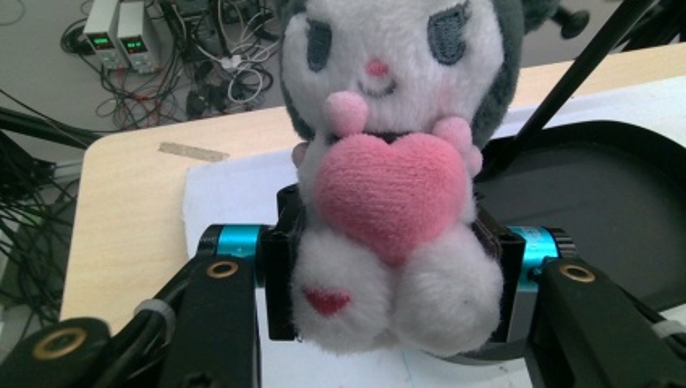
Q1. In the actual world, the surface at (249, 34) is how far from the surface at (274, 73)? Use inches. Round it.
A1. 10

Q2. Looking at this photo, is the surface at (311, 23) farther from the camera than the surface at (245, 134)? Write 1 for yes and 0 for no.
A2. 0

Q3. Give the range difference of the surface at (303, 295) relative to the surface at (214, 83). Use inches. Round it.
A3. -47

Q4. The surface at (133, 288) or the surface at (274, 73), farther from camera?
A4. surface at (274, 73)

